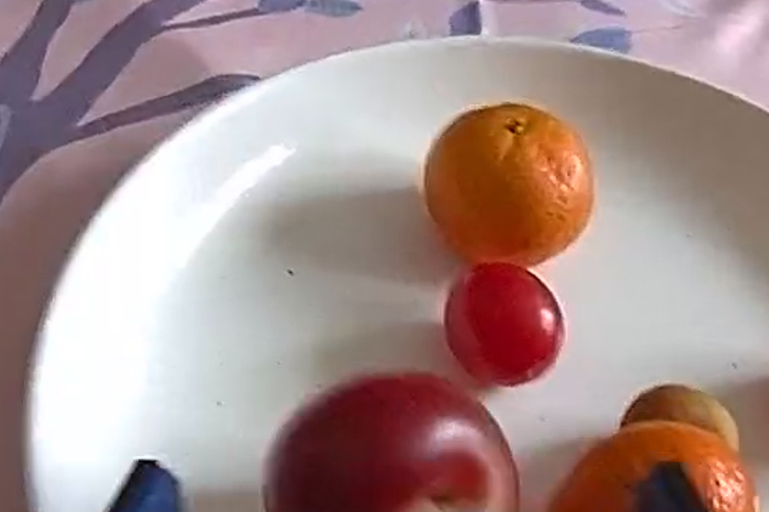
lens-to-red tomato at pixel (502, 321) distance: 209 millimeters.
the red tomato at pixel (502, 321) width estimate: 29 millimeters.
